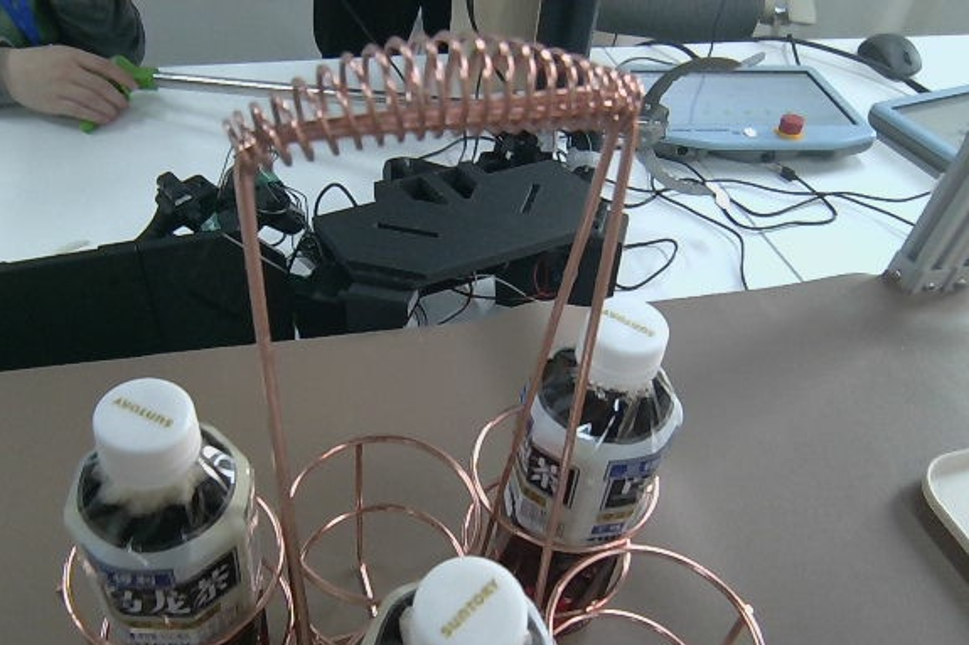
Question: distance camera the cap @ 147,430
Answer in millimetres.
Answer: It's 239 millimetres away.

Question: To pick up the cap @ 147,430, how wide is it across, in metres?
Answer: The cap @ 147,430: about 0.030 metres.

